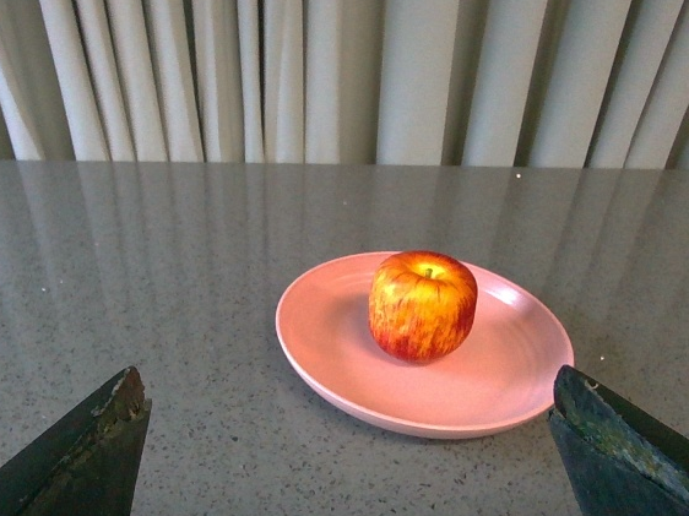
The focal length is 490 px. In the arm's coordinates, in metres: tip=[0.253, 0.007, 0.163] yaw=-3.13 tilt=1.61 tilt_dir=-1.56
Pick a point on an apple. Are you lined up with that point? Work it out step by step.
Apple: at (422, 305)
Spot straight below the gripper: below the picture
Offset right in the picture ≈ 0.069 m
Offset up in the picture ≈ 0.167 m
Picture right, in the arm's axes = (cos(yaw), sin(yaw)) = (cos(-3.13), sin(-3.13)) = (-1.000, -0.012)
Picture up, in the arm's axes = (-sin(yaw), cos(yaw)) = (0.012, -1.000)
Move = offset right × picture right + offset up × picture up = 0.069 × (-1.000, -0.012) + 0.167 × (0.012, -1.000) = (-0.067, -0.168) m
New position = tip + move = (0.253, 0.007) + (-0.067, -0.168) = (0.186, -0.161) m
Distance to move = √((-0.067)² + (-0.168)²) = 0.181 m
Lined up (within 0.02 m)? 0.181 ≥ 0.02, so no
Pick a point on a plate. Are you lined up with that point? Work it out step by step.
Plate: at (329, 336)
Spot straight below the gripper: below the picture
Offset right in the picture ≈ 0.019 m
Offset up in the picture ≈ 0.207 m
Picture right, in the arm's axes = (cos(yaw), sin(yaw)) = (cos(-3.13), sin(-3.13)) = (-1.000, -0.012)
Picture up, in the arm's axes = (-sin(yaw), cos(yaw)) = (0.012, -1.000)
Move = offset right × picture right + offset up × picture up = 0.019 × (-1.000, -0.012) + 0.207 × (0.012, -1.000) = (-0.017, -0.207) m
New position = tip + move = (0.253, 0.007) + (-0.017, -0.207) = (0.236, -0.200) m
Distance to move = √((-0.017)² + (-0.207)²) = 0.208 m
Lined up (within 0.02 m)? 0.208 ≥ 0.02, so no
